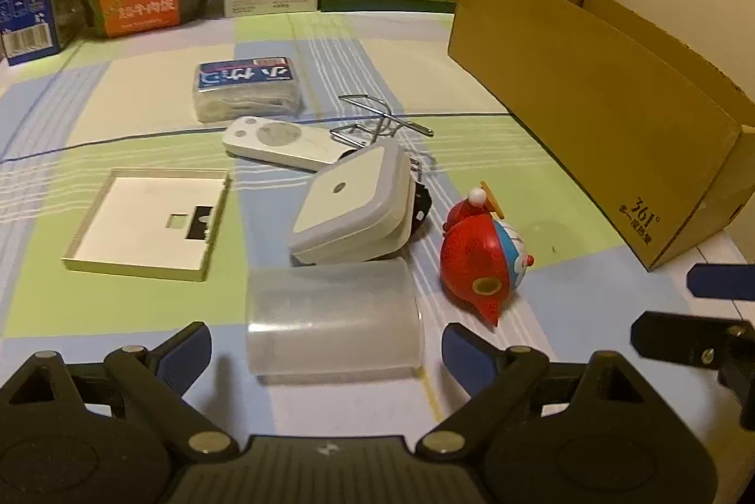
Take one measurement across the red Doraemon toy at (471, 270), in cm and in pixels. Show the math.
Physical span ≈ 4.8 cm
Opposite edges: (454, 300), (504, 216)
Span in the image = √((504 - 454)² + (300 - 216)²) = 98 px
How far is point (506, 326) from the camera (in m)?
0.190
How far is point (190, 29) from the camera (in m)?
0.436
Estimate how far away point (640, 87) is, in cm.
19.4
